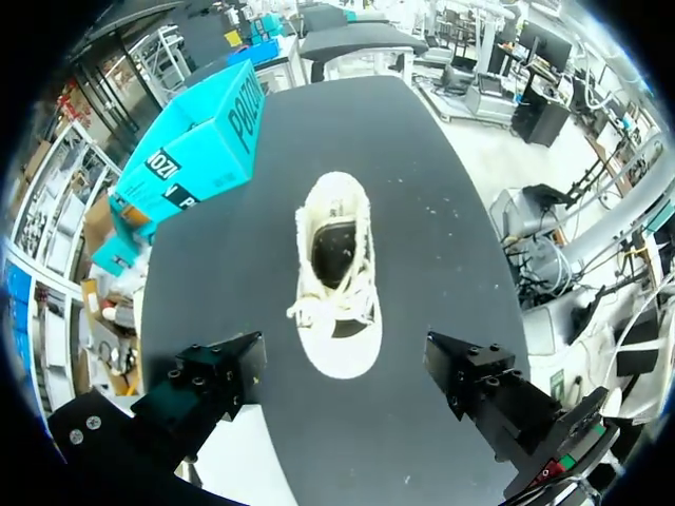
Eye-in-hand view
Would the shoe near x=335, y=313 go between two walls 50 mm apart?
No

